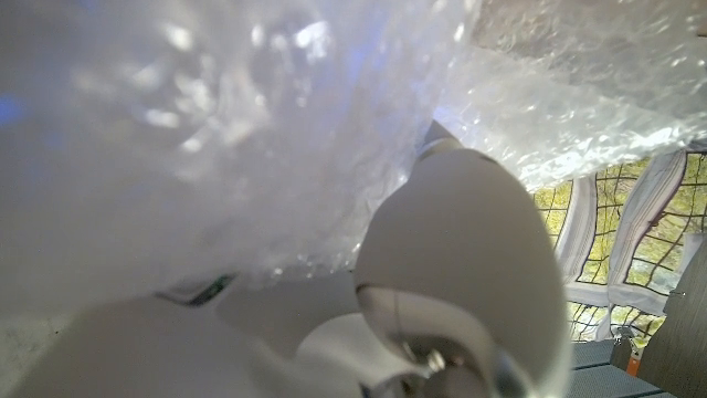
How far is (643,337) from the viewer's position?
867 millimetres

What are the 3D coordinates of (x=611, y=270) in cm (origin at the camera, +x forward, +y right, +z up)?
(75.1, 77.6, -17.7)

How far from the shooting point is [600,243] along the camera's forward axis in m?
0.708

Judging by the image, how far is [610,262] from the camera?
0.741 m

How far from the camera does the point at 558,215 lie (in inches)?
24.96

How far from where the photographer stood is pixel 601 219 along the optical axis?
70.6cm

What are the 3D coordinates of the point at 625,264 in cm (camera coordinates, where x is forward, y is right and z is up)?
(75.8, 82.7, -16.3)

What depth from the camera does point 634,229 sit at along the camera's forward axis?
2.419 feet

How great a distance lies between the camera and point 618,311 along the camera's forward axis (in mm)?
808

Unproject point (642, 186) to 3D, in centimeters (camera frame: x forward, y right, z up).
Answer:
(70.7, 81.9, 5.6)

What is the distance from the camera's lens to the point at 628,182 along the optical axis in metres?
0.709

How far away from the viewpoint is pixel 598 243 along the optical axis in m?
0.704
